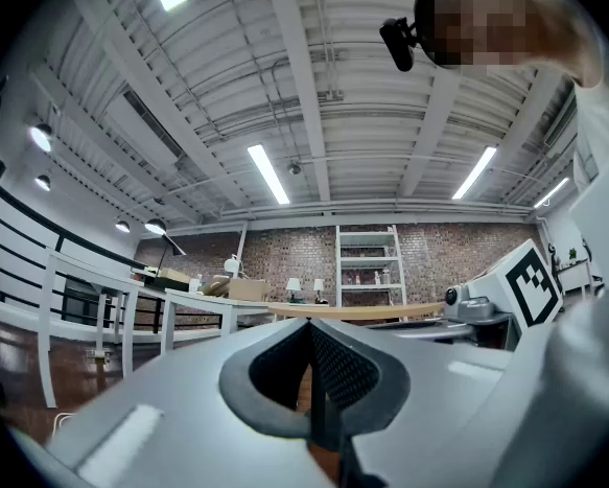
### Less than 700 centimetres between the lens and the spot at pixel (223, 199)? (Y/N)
Y

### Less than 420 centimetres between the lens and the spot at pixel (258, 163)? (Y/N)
Y

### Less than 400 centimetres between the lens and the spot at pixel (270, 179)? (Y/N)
Y

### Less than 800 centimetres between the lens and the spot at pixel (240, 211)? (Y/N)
Y

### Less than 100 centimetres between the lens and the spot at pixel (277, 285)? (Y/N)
N

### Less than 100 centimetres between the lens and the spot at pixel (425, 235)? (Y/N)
N

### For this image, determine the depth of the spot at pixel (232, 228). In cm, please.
approximately 384 centimetres

